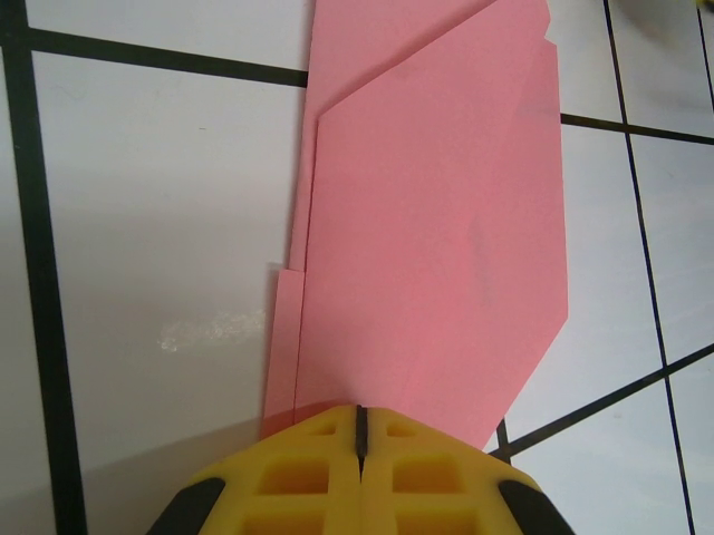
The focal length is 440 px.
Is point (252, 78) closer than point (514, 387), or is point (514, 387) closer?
point (252, 78)

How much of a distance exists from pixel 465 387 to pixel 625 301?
90 mm

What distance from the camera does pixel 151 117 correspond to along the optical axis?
0.082 metres

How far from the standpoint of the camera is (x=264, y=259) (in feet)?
0.298

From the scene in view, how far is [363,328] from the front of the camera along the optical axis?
99 millimetres

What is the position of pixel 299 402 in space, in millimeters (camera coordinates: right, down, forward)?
(-11, 27, 91)

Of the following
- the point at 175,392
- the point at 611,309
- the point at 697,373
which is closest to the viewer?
the point at 175,392

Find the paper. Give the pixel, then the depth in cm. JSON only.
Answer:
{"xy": [435, 223], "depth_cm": 11.3}

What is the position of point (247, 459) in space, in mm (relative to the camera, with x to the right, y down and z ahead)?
(-17, 30, 69)

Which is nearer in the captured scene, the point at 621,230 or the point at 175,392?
the point at 175,392

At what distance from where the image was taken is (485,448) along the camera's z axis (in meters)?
0.119

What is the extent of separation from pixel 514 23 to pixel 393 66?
2.30 inches

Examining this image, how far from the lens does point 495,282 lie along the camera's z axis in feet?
0.411

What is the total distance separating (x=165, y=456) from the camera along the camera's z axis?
0.254ft

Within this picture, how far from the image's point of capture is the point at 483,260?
12.3cm

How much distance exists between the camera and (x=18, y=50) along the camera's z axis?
7.2cm

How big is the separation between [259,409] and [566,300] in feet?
0.348

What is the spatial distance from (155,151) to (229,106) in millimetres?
18
